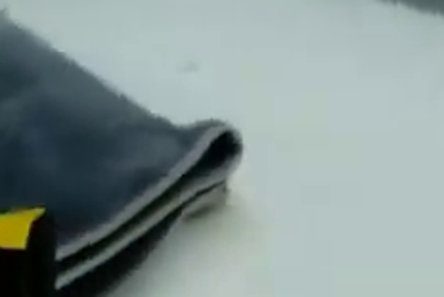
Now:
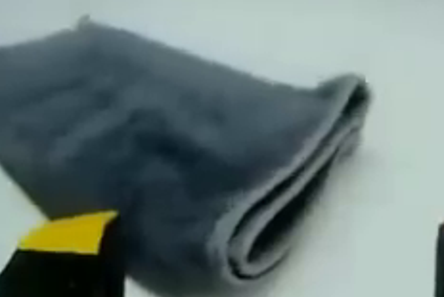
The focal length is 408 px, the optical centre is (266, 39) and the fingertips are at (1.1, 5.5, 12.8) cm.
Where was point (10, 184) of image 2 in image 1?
out of view
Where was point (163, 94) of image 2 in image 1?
[35, 112]
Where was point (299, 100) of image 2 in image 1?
[163, 140]
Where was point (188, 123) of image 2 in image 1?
[42, 149]
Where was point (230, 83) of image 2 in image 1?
[107, 108]
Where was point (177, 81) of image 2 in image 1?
[56, 98]
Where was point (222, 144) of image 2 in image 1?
[62, 182]
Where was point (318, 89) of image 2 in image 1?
[189, 130]
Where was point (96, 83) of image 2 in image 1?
out of view
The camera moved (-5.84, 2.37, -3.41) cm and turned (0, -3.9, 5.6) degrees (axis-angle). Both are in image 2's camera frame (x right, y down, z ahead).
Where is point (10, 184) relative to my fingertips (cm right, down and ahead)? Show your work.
In image 1: out of view, so can't triangulate
Estimated depth ≈ 21.2 cm
Right of the camera ≈ -16.4 cm
Down from the camera ≈ 9.3 cm
Offset = (right, down, depth) - fingertips = (-16.4, 9.3, 21.2) - (1.1, 5.5, 12.8) = (-17.5, 3.8, 8.4) cm
Between the fingers? no
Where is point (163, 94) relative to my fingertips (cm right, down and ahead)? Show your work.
In image 1: (35, 112)
Lens distortion: too large to triangulate
Estimated depth ≈ 27.4 cm
Right of the camera ≈ -7.1 cm
Down from the camera ≈ 3.8 cm
Offset = (right, down, depth) - fingertips = (-7.1, 3.8, 27.4) - (1.1, 5.5, 12.8) = (-8.2, -1.7, 14.6) cm
Between the fingers? no
